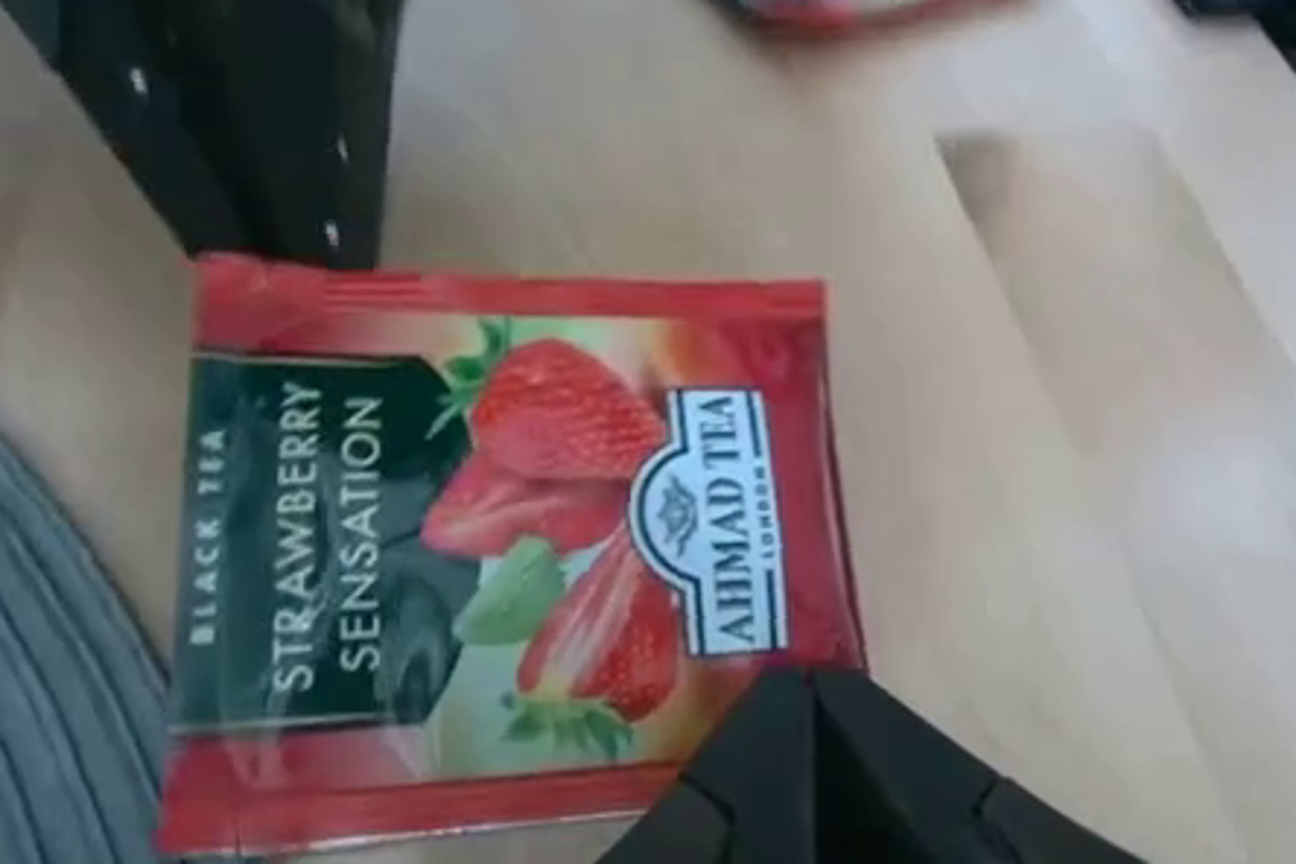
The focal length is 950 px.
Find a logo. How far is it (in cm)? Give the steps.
Pixel: (704, 494)
Edge pixels: (694, 388), (715, 656)
Span in the image = √((715 − 694)² + (656 − 388)²) = 269 px
Actual span ≈ 3.3 cm
Depth = focal length × actual span / span in the image = 950 × 3.3 / 269 = 11.7 cm
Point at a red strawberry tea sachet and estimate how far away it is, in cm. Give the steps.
Pixel: (515, 556)
Edge pixels: (507, 825), (532, 282)
Span in the image = √((532 − 507)² + (825 − 282)²) = 544 px
Actual span ≈ 6.4 cm
Depth = focal length × actual span / span in the image = 950 × 6.4 / 544 = 11.2 cm
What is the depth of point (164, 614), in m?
0.10
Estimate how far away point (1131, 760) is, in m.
0.11
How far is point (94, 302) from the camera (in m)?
0.11
